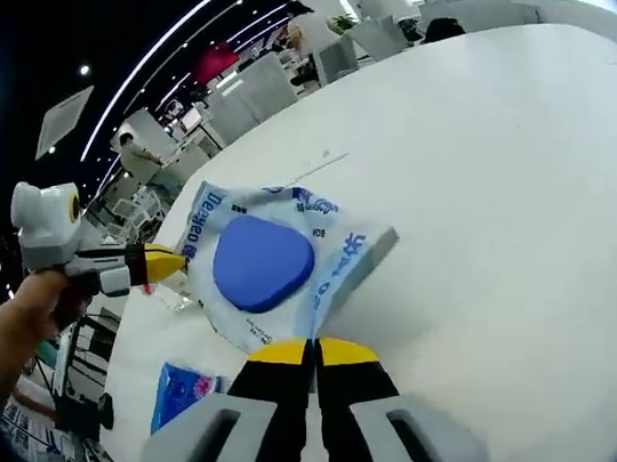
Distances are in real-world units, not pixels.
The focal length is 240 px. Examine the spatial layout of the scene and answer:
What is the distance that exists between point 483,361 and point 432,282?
0.290ft

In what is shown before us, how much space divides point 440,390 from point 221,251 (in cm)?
22.7

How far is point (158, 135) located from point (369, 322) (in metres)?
5.717

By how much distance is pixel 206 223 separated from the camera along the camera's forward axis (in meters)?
0.244

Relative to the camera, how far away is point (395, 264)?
0.227 m

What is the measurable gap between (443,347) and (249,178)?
0.529m

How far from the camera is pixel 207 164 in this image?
3.191 feet

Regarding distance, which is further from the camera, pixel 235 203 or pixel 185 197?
pixel 185 197

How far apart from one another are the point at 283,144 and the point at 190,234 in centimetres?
42.4

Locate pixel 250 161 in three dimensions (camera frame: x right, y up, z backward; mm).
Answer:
(-162, 196, -645)

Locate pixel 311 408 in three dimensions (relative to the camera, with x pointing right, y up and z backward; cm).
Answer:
(0.3, -15.7, -17.0)

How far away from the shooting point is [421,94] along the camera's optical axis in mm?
420

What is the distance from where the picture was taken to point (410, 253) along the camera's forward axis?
22.4cm

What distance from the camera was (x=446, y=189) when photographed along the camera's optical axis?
9.69 inches

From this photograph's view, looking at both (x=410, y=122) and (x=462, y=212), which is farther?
(x=410, y=122)

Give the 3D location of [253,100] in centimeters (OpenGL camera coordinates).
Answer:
(-26.6, 63.1, -102.5)

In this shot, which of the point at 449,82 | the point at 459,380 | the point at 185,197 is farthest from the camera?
the point at 185,197

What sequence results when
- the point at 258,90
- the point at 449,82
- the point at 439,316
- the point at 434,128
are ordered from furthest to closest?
the point at 258,90
the point at 449,82
the point at 434,128
the point at 439,316

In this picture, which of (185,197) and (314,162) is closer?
(314,162)

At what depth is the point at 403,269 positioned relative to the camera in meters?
0.219

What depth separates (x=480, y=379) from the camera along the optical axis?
120mm

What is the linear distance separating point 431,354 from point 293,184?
0.353m

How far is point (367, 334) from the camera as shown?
0.644ft
